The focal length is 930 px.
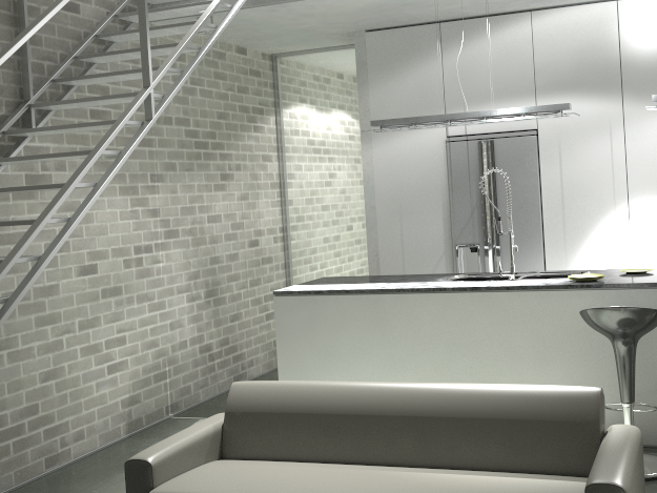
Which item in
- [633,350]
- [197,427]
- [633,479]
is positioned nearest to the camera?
[633,479]

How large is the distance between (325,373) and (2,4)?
10.1ft

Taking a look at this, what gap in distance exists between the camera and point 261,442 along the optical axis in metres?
4.48

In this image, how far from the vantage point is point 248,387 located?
4616 millimetres

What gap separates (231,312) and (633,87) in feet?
12.4

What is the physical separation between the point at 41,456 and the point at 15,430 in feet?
0.99

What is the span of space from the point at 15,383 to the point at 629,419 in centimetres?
354

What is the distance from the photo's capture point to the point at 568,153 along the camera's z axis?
290 inches

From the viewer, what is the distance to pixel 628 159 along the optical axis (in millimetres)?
7200

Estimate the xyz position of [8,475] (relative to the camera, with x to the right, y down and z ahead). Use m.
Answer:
(-1.86, 1.33, 5.55)

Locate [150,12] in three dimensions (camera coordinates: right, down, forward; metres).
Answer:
(-1.23, -1.62, 6.42)

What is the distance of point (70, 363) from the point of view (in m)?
6.09

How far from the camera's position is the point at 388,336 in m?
6.05

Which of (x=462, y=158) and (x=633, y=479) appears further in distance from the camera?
(x=462, y=158)

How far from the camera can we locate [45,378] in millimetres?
5862

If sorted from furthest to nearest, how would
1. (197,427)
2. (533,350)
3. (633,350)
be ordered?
(533,350), (633,350), (197,427)

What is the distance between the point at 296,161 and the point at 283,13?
2.19 m

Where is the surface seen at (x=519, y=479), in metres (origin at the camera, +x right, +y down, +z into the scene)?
(0.78, 0.95, 3.81)

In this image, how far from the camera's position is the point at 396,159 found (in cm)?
792

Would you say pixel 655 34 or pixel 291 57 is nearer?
pixel 655 34

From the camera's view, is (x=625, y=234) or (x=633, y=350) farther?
(x=625, y=234)

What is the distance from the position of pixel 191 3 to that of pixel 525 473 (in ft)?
12.8

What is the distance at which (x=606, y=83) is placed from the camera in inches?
284
